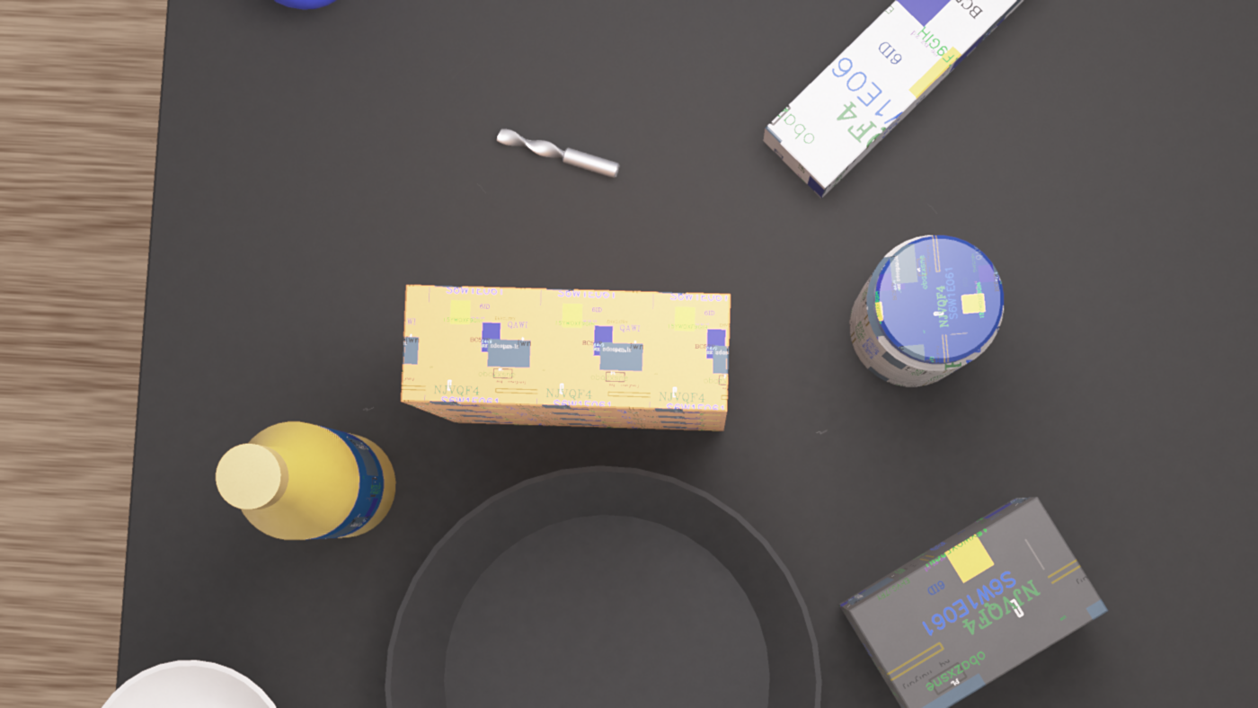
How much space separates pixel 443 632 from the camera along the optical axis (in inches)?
42.57

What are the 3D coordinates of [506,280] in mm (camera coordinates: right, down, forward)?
(-72, -43, 1108)

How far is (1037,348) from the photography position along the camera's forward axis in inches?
42.97

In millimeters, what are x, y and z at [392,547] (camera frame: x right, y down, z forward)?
(-137, 112, 1097)

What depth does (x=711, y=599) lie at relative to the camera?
1083mm

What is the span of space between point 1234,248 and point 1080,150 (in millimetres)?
104

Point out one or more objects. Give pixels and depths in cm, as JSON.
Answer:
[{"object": "box", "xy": [973, 606], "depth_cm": 100.1}]

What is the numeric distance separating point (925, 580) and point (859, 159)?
251 millimetres

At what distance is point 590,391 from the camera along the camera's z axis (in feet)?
2.96

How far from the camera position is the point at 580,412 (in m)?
0.95

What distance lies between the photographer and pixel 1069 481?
1084mm

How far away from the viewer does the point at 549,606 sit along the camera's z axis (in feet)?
3.56

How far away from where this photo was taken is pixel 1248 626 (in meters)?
1.07

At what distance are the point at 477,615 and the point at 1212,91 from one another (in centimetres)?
52.2

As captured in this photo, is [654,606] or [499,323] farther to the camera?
[654,606]

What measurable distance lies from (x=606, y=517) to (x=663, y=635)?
0.07 metres

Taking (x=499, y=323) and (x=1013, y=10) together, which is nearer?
(x=499, y=323)

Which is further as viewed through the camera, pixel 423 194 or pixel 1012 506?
pixel 423 194
